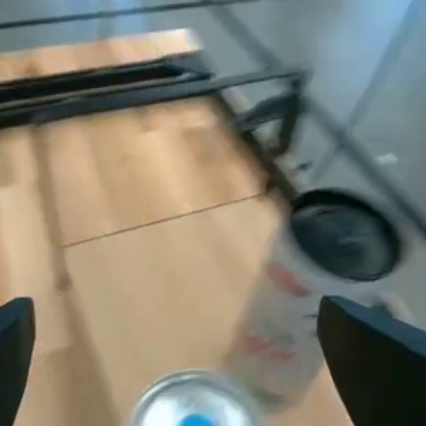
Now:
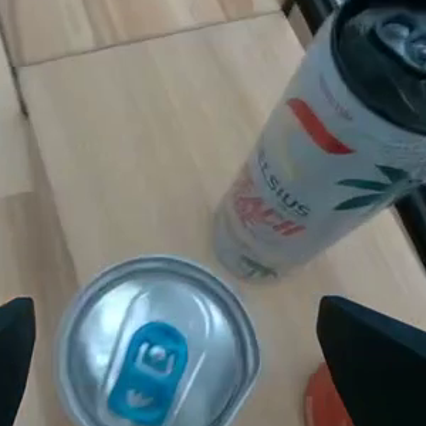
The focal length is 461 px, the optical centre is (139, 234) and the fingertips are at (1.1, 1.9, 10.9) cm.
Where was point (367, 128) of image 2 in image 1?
[318, 278]
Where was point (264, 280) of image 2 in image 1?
[275, 406]
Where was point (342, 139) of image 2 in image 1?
[305, 286]
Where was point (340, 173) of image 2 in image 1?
[307, 309]
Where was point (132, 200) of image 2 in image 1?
[157, 347]
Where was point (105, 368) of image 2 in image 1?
out of view
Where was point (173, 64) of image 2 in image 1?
[183, 238]
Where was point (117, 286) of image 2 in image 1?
[162, 396]
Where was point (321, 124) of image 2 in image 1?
[290, 276]
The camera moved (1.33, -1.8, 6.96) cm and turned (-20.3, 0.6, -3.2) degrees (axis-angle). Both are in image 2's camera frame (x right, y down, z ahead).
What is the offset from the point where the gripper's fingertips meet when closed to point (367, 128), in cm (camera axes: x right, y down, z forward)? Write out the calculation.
In image 1: (318, 278)
Lens distortion: small
Corrected for the turn = (318, 278) rotated by (20.3, -0.6, 3.2) degrees = (319, 122)
Disparity in x = 319 − 367 = -48 px
Pixels from centre = 319 − 139 = 180 px
Depth = (focal length × move right − pixels from centre × move ahead) / disparity = (461 × 1.33 − 180 × 6.96) / (-48) = (613.13 − 1252.8) / (-48) = -639.67 / (-48) = 13.3 cm
Right of the camera = (x − centre x) × depth / focal length = (367 − 139) × 13.3 / 461 = 6.6 cm
Down from the camera = (y − centre y) × depth / focal length = (128 − 234) × 13.3 / 461 = -3.1 cm
Offset = (right, down, depth) − fingertips = (6.6, -3.1, 13.3) − (1.1, 1.9, 10.9) = (5.5, -5.0, 2.4) cm
Between the fingers? no
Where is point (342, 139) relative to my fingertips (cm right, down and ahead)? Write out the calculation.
In image 1: (305, 286)
Lens distortion: small
Corrected for the turn = (305, 286) rotated by (20.3, -0.6, 3.2) degrees = (304, 130)
Disparity in x = 304 − 342 = -38 px
Pixels from centre = 304 − 139 = 165 px
Depth = (focal length × move right − pixels from centre × move ahead) / disparity = (461 × 1.33 − 165 × 6.96) / (-38) = (613.13 − 1148.4) / (-38) = -535.27 / (-38) = 14.1 cm
Right of the camera = (x − centre x) × depth / focal length = (342 − 139) × 14.1 / 461 = 6.2 cm
Down from the camera = (y − centre y) × depth / focal length = (139 − 234) × 14.1 / 461 = -2.9 cm
Offset = (right, down, depth) − fingertips = (6.2, -2.9, 14.1) − (1.1, 1.9, 10.9) = (5.1, -4.8, 3.2) cm
Between the fingers? no
